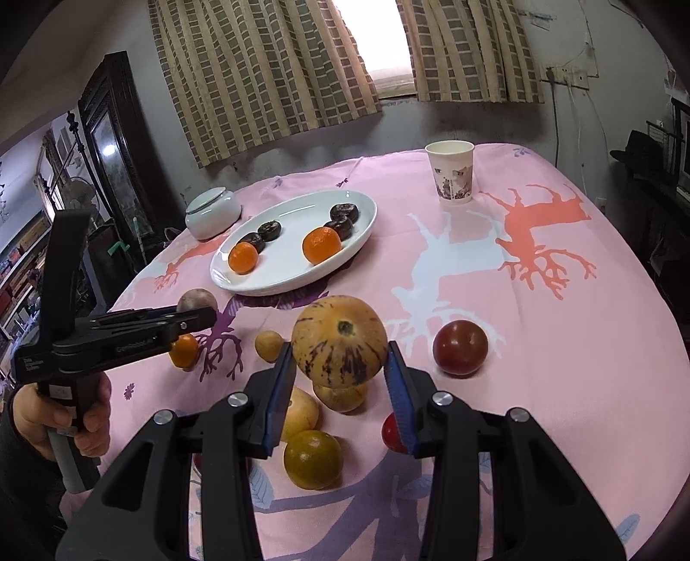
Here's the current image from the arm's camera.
**How far off is the spot at pixel column 275, row 252 from whoever took this picture? In mm, please.**
roughly 386 millimeters

**How far off is the spot at pixel column 382, row 204 from whoever took this picture? In mm, please.**
roughly 408 millimeters

**How far off is the spot at pixel column 494, row 325 from whoever took this picture? In mm, please.**
roughly 191 millimeters

**How far off is the spot at pixel column 411, row 228 from whoever took this picture? In mm, please.**
roughly 337 millimeters

**How far off is the spot at pixel column 417, row 405 from whoever took this picture? In mm, please.**
roughly 77 millimeters

**How far off is the spot at pixel column 354, row 372 from whoever took this picture? In mm, please.**
roughly 102 millimeters

**Guess how far the spot at pixel column 215, row 288 is from the lens. In mm, please.**
roughly 369 millimeters

**how far is it the spot at pixel column 494, row 325 to the spot at pixel column 417, row 405
In mm, please.**
roughly 153 millimeters

